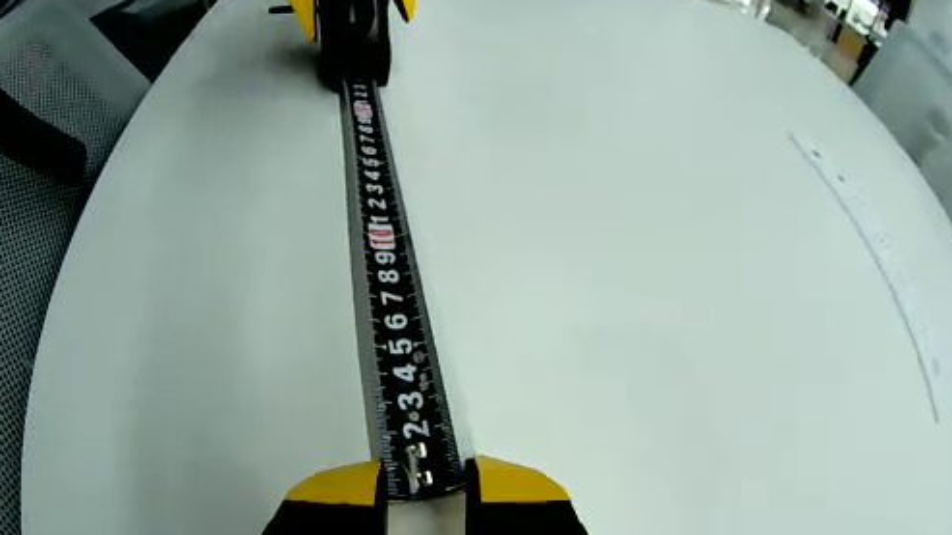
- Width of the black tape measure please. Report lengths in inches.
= 1.0
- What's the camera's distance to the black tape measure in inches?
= 5.4
